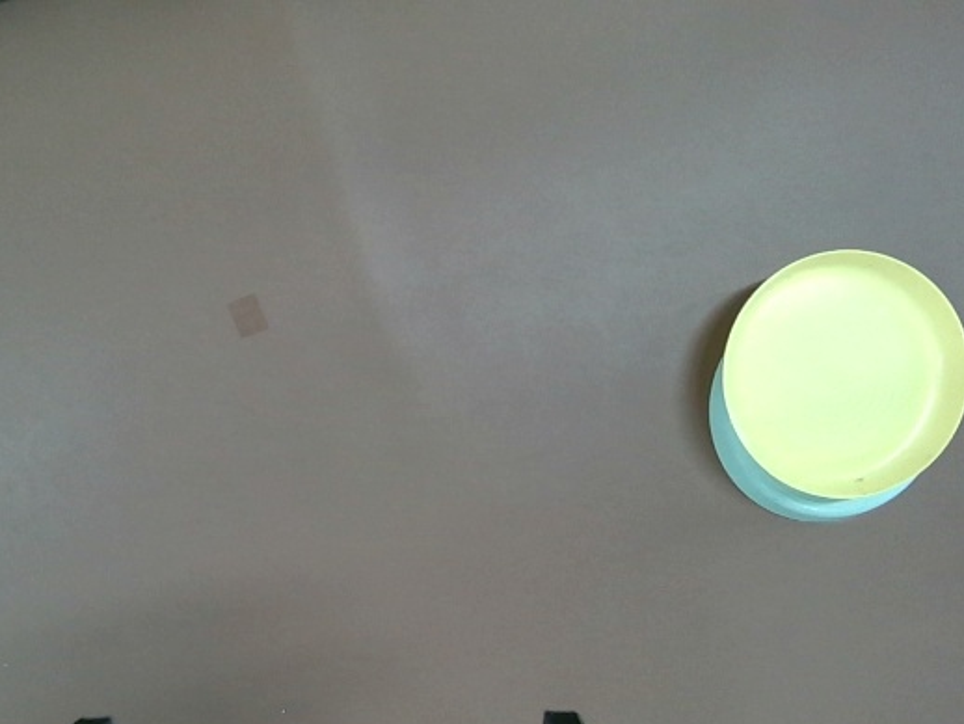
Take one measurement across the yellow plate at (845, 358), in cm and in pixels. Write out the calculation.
Actual span ≈ 18.2 cm
Edge pixels: (844, 250), (844, 497)
Apparent span = 497 - 250 = 247 px
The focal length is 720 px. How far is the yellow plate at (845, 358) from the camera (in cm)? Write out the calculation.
Distance = focal length · actual span / apparent span = 720 · 18.2 / 247 = 53.1 cm
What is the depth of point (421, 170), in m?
0.560
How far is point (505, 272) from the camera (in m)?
0.564
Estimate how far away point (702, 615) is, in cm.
57.7
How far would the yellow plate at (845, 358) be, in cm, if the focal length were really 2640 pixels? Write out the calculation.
Distance = focal length · actual span / apparent span = 2640 · 18.2 / 247 = 194.5 cm
